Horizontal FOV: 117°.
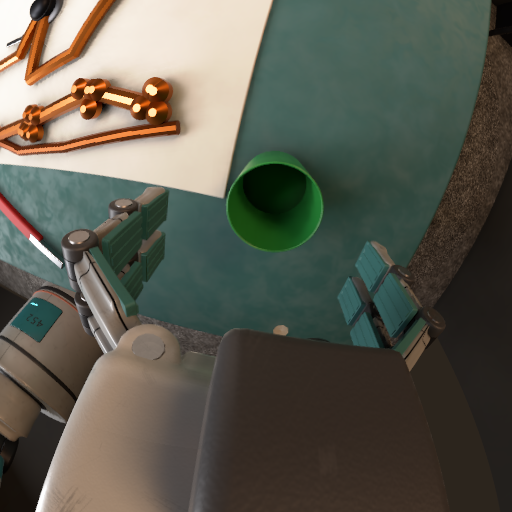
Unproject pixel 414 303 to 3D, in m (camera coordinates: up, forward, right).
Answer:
(-0.022, 0.099, 0.074)

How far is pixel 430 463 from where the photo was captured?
0.060ft

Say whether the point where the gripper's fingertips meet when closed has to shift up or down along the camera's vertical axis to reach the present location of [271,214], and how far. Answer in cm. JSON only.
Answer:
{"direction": "up", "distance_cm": 4.7}

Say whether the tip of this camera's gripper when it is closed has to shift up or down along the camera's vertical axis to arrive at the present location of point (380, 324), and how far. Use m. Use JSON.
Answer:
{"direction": "down", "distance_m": 0.042}

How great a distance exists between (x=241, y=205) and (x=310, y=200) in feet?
0.247

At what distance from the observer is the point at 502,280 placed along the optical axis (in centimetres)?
85.8

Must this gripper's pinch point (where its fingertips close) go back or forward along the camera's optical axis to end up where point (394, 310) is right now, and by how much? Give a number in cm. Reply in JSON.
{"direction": "back", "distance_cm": 4.7}

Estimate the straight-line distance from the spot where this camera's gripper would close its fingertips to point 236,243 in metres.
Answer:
0.198

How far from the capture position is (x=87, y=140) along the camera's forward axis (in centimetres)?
25.2

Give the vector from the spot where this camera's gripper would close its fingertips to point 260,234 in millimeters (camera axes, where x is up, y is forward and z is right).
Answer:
(18, 109, 1)

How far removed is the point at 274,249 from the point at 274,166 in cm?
10.5

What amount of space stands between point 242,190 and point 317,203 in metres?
0.100

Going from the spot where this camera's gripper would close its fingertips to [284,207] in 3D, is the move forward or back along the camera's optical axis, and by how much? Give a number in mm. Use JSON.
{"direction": "forward", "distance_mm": 154}

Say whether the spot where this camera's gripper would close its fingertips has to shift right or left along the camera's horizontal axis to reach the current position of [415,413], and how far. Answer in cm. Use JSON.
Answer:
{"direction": "right", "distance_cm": 1.8}

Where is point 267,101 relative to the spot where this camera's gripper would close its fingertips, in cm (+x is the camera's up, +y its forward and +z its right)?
(17.0, 9.5, 0.9)

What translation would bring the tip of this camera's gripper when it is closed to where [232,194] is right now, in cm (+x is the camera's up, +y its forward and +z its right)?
(5.3, 7.8, -2.6)

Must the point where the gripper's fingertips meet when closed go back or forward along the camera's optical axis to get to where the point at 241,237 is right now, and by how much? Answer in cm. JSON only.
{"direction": "forward", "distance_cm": 8.2}

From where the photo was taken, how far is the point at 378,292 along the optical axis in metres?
0.120

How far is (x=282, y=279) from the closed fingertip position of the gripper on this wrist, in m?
0.228

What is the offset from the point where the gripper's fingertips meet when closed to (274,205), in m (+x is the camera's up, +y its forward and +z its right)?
(0.058, 0.153, 0.019)
